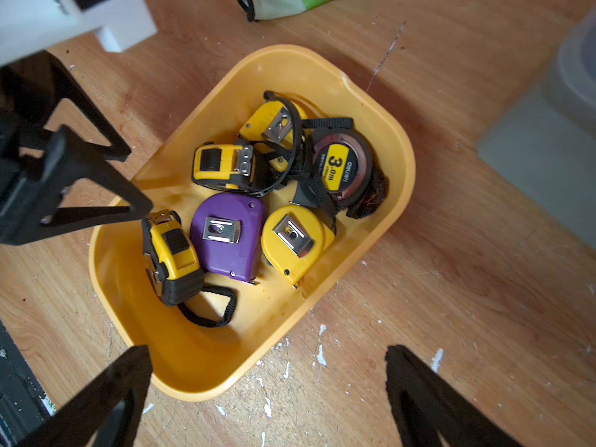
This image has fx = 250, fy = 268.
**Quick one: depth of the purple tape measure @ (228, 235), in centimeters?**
around 21.3 centimeters

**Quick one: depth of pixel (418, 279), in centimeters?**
around 22.7 centimeters

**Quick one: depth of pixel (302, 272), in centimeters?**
around 20.5 centimeters

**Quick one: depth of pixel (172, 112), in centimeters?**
around 26.9 centimeters

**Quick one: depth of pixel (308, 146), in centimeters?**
around 20.9 centimeters

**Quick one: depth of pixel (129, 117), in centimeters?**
around 27.5 centimeters

